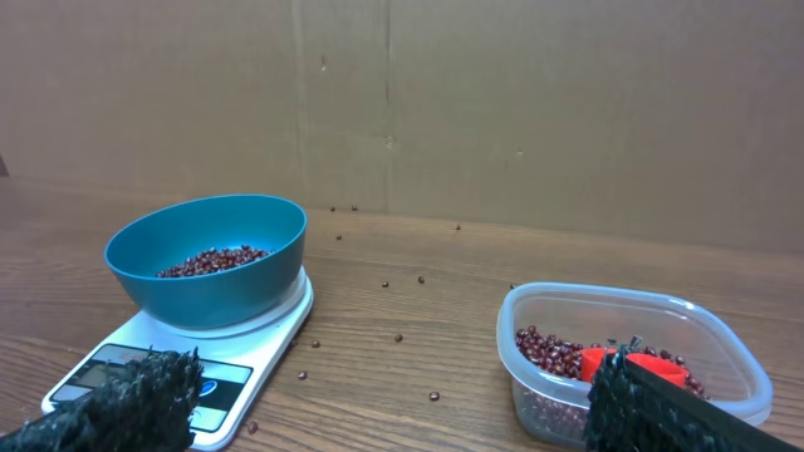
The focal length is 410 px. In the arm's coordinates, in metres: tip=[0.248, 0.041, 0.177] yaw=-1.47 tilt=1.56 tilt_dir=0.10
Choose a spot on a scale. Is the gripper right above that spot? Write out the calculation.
Scale: at (241, 347)
Spot straight below the gripper: below the image
Gap right in the image ≈ -0.131 m
Gap up in the image ≈ 0.193 m
Image right, in the arm's axes = (cos(yaw), sin(yaw)) = (cos(-1.47), sin(-1.47)) = (0.101, -0.995)
Image up, in the arm's axes = (-sin(yaw), cos(yaw)) = (0.995, 0.101)
Move = gap right × image right + gap up × image up = -0.131 × (0.101, -0.995) + 0.193 × (0.995, 0.101) = (0.179, 0.150) m
New position = tip + move = (0.248, 0.041) + (0.179, 0.150) = (0.427, 0.191) m
Length of the move = √(0.179² + 0.150²) = 0.234 m
Lined up (within 0.02 m)? 0.234 ≥ 0.02, so no
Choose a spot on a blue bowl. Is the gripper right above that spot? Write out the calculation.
Blue bowl: at (210, 300)
Spot straight below the gripper: below the image
Gap right in the image ≈ -0.143 m
Gap up in the image ≈ 0.182 m
Image right, in the arm's axes = (cos(yaw), sin(yaw)) = (cos(-1.47), sin(-1.47)) = (0.101, -0.995)
Image up, in the arm's axes = (-sin(yaw), cos(yaw)) = (0.995, 0.101)
Move = gap right × image right + gap up × image up = -0.143 × (0.101, -0.995) + 0.182 × (0.995, 0.101) = (0.167, 0.161) m
New position = tip + move = (0.248, 0.041) + (0.167, 0.161) = (0.415, 0.202) m
Length of the move = √(0.167² + 0.161²) = 0.232 m
Lined up (within 0.02 m)? 0.232 ≥ 0.02, so no
